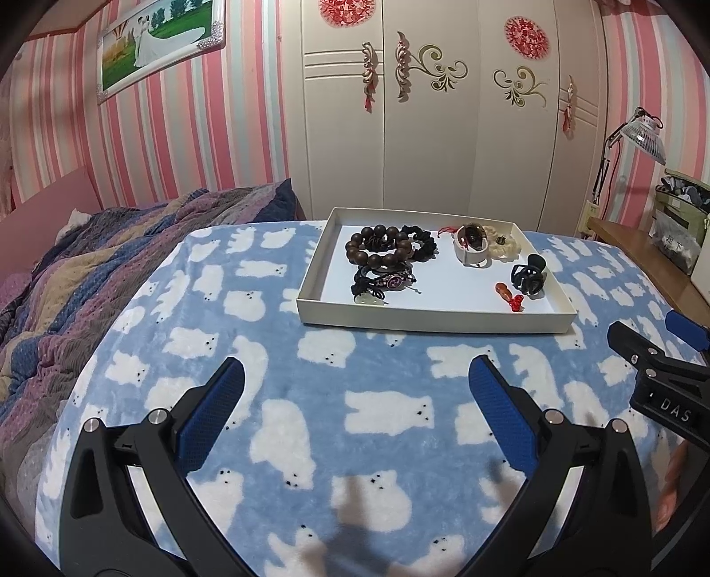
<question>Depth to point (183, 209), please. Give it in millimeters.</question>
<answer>Around 1214 mm</answer>
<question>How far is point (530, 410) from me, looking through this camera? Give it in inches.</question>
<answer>Around 2.6 in</answer>
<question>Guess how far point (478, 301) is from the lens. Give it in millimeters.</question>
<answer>Around 346 mm</answer>
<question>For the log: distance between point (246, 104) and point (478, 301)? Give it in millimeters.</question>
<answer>Around 1840 mm</answer>
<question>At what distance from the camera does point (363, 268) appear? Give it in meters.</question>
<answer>Around 0.389 m</answer>
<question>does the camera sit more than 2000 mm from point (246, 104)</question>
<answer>No</answer>
